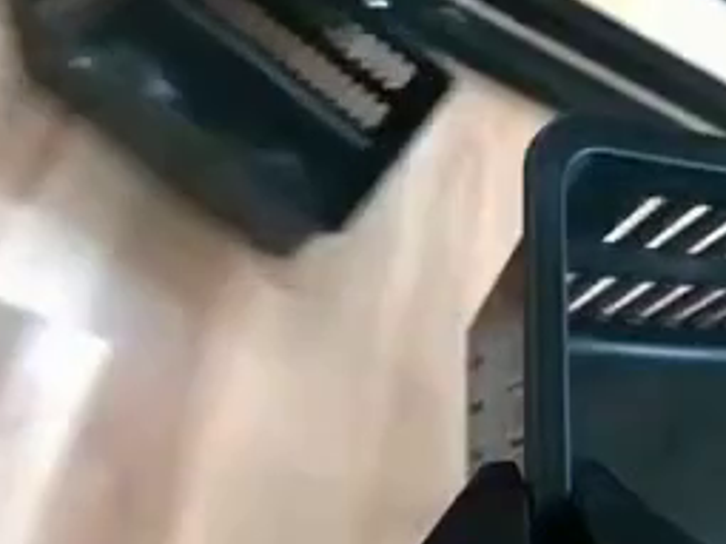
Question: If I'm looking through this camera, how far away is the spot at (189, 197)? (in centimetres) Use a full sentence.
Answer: From the lens, the spot at (189, 197) is about 38.5 centimetres away.

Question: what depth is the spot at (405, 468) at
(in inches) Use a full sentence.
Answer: The spot at (405, 468) has a depth from the camera of 14.2 inches.

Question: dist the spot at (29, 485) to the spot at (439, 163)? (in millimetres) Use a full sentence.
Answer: Between the spot at (29, 485) and the spot at (439, 163), the distance is 239 millimetres.

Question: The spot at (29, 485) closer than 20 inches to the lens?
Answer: yes

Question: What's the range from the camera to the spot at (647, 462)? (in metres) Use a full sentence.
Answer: Measured from the camera, the spot at (647, 462) is 0.163 metres away.

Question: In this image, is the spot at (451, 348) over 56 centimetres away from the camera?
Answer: no

